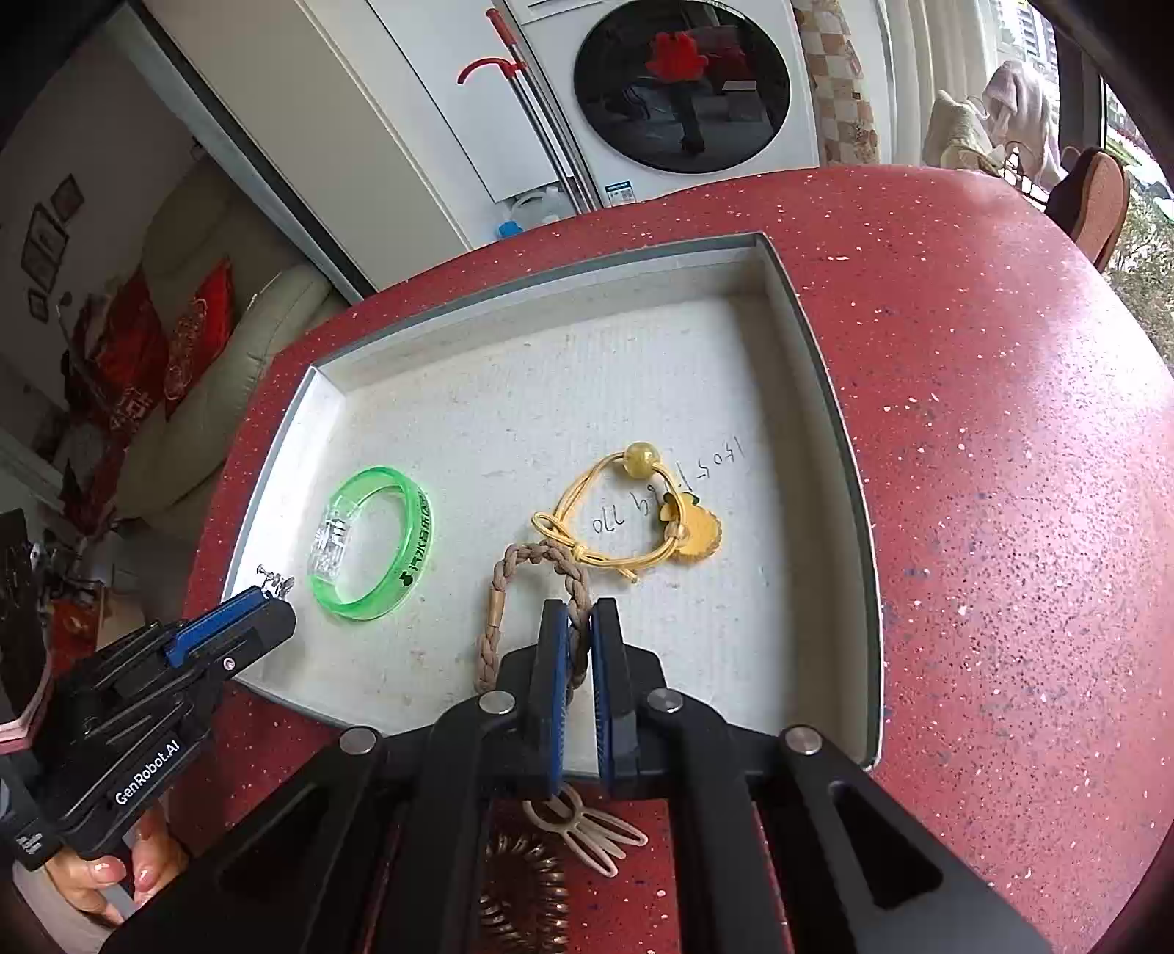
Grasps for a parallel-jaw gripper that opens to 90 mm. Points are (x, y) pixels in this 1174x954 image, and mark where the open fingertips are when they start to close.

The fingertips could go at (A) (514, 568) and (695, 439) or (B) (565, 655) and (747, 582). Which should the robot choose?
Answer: A

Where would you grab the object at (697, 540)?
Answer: [[537, 580], [715, 470]]

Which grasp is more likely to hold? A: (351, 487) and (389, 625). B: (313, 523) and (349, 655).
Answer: A

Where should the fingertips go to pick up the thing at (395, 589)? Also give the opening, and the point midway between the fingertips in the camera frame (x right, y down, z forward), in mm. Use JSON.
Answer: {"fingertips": [[332, 626], [413, 466]], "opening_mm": 90, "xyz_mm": [-99, 21, 203]}

